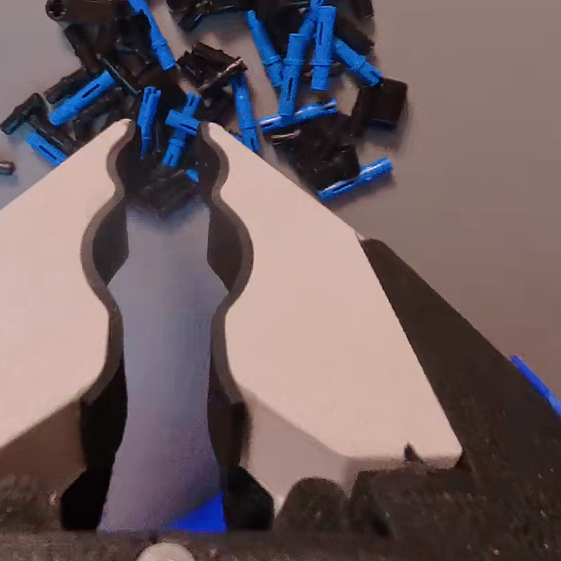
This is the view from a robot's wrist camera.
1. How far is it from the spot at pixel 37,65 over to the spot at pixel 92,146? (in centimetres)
It comes to 7.4 cm.
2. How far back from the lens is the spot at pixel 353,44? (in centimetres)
About 17.1 cm.
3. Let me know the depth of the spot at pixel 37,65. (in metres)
The depth is 0.163 m.
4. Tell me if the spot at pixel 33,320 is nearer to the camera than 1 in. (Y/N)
N
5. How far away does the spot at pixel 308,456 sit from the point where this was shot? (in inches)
I'd estimate 2.8 in.
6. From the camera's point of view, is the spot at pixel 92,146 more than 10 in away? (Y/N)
N
